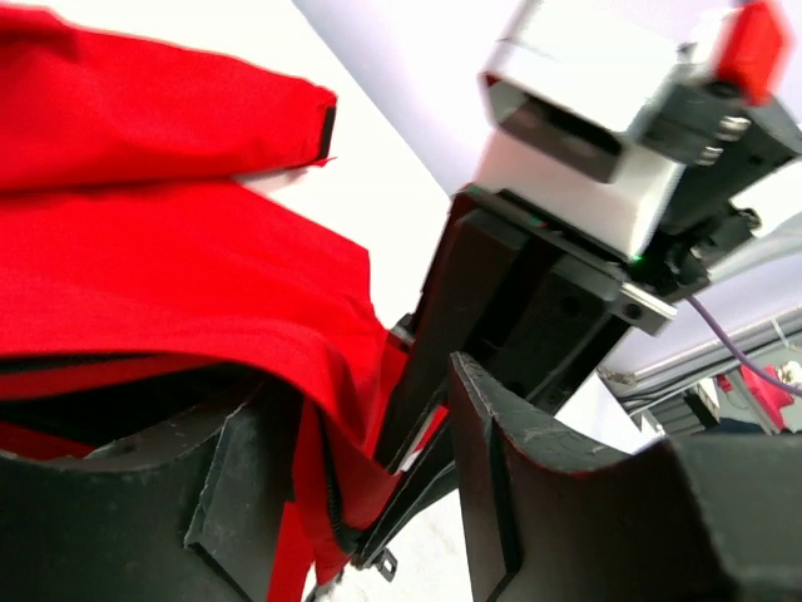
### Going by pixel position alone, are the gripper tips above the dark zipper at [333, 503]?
yep

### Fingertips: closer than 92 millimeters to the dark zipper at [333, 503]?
yep

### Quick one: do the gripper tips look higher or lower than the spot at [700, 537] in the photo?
higher

